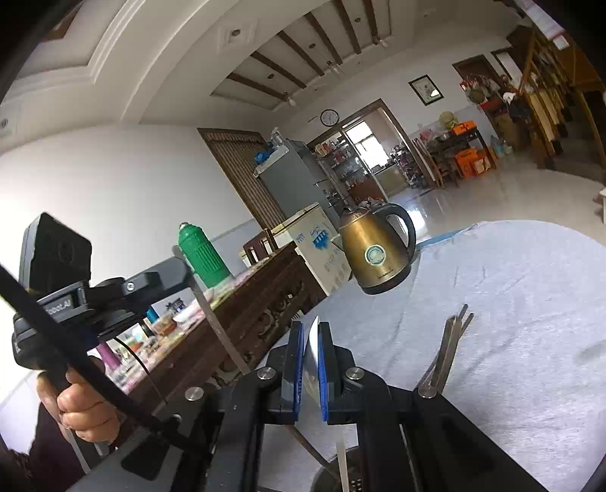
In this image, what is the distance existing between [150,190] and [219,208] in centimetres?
79.2

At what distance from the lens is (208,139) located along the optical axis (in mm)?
2513

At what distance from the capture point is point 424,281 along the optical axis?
49.4cm

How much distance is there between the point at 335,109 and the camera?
12.662 ft

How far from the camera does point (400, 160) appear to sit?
4.171 metres

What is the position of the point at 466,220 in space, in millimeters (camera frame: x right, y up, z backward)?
(1626, 468, -1947)

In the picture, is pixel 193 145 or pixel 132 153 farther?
pixel 193 145

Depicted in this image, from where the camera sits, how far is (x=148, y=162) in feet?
5.364

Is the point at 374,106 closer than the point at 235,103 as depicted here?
No

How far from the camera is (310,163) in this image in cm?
301.4

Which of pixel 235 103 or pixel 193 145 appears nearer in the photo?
pixel 193 145

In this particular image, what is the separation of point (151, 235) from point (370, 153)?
432.7 centimetres

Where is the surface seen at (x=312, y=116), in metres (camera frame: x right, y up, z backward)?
(0.108, 3.059, -4.046)

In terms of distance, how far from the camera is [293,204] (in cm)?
307.1

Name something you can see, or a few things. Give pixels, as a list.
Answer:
- shiny flat utensil (311,352)

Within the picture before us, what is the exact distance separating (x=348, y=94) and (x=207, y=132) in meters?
2.868

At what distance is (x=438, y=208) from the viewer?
2.769 m

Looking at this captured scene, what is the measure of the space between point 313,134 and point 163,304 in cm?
427.0
